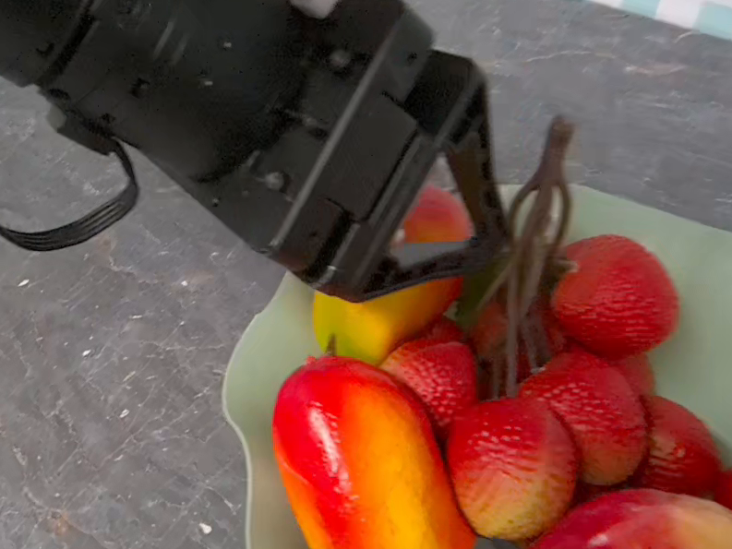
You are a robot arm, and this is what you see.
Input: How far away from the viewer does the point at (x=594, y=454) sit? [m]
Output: 0.222
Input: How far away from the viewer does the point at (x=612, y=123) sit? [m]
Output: 0.458
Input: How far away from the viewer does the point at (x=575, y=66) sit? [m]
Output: 0.508
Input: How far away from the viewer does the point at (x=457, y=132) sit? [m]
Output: 0.178
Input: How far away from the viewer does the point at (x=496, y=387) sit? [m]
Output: 0.237
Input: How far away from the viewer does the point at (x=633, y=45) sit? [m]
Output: 0.523
